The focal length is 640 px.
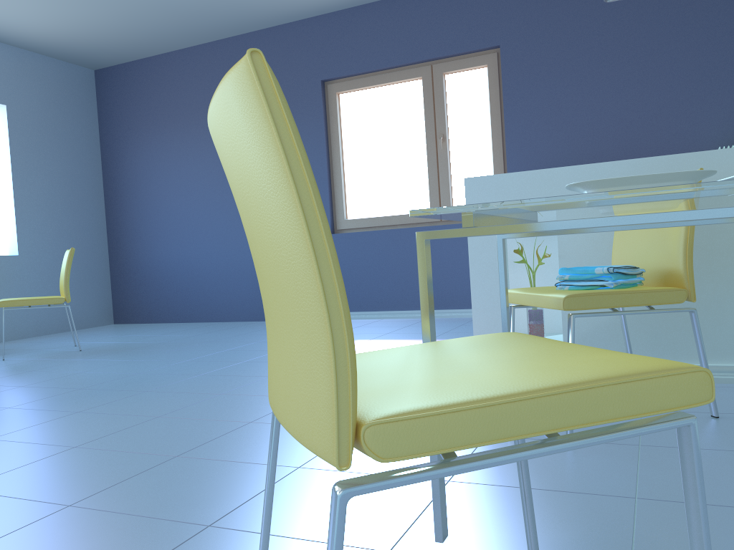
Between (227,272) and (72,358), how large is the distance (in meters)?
1.93

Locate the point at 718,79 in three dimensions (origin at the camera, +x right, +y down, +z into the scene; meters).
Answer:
(2.24, -1.25, 4.05)

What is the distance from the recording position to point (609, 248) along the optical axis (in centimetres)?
232

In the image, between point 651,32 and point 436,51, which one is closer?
point 651,32

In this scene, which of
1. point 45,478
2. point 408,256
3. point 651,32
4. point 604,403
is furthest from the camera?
point 408,256

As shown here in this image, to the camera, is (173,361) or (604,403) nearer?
(604,403)

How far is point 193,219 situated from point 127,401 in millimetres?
3503

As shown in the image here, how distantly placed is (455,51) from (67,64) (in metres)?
3.67

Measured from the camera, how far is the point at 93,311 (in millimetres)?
6077

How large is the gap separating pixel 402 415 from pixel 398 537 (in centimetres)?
68

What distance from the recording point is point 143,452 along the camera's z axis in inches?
71.2

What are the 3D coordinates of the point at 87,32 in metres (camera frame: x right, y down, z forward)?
(-2.30, -2.00, 5.24)

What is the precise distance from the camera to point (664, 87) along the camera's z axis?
4.18 meters

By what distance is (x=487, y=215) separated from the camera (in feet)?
3.81

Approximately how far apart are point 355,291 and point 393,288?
34 centimetres

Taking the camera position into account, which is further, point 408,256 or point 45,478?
point 408,256

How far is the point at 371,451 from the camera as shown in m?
0.57

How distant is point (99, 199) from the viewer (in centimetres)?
620

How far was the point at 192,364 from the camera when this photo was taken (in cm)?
339

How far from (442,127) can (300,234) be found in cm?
448

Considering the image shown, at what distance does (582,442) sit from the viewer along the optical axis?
0.62 m

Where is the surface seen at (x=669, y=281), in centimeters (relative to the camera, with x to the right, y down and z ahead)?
(87, 2, 184)

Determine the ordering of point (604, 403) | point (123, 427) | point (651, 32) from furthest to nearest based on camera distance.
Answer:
point (651, 32) → point (123, 427) → point (604, 403)
